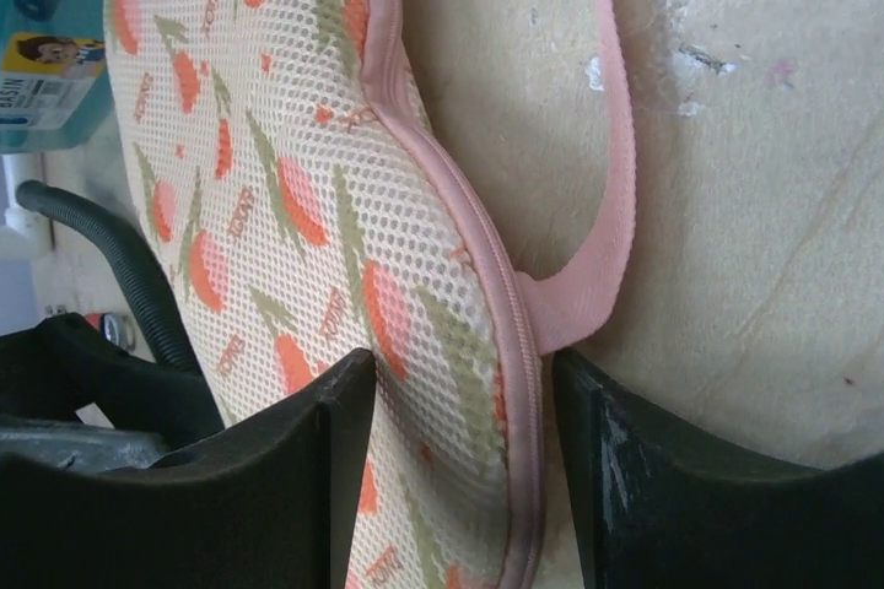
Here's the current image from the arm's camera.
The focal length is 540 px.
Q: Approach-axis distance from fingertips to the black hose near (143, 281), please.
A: approximately 5.7 inches
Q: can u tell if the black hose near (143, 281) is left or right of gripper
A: left
